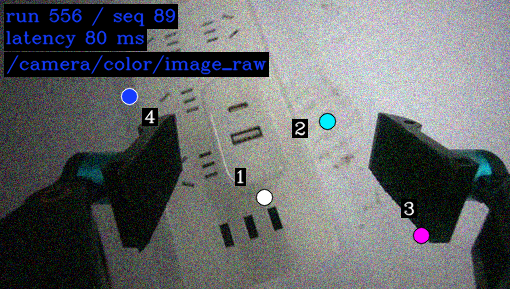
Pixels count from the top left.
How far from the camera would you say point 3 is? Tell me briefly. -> 168 millimetres, roughly.
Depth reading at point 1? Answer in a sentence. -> I'd say 147 millimetres.
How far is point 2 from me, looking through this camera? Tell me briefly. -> Close to 187 millimetres.
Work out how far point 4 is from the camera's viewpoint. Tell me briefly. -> Close to 195 millimetres.
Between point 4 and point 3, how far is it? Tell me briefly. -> Estimated: 224 millimetres.
